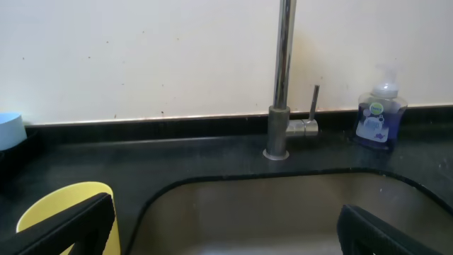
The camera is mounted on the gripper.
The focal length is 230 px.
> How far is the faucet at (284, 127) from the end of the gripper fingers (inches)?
12.6
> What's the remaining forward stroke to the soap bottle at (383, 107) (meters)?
0.328
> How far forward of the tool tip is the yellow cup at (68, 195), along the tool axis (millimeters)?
108
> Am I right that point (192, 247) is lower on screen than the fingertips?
yes
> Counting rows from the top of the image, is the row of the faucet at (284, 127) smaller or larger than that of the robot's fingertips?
smaller
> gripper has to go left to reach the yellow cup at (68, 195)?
yes
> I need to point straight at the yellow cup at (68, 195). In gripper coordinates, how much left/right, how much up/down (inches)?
6.6 to the left and 3.9 down
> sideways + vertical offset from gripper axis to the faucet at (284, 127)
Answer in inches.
3.8 to the right and 4.3 down
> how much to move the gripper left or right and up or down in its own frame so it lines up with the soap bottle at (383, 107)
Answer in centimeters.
28.3 to the right and 8.8 down
